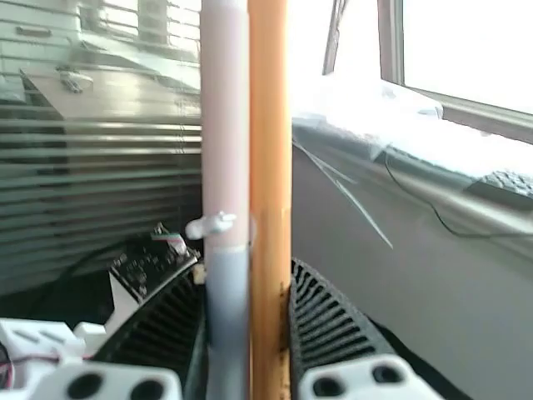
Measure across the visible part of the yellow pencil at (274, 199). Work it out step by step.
True size ≈ 1.2 cm
Edge pixels: (250, 200), (290, 199)
Size in the image = sqrt((290 - 250)^2 + (200 - 199)^2) = 40 px
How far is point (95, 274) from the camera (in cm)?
69.7
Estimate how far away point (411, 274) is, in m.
0.57
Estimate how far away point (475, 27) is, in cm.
83.3
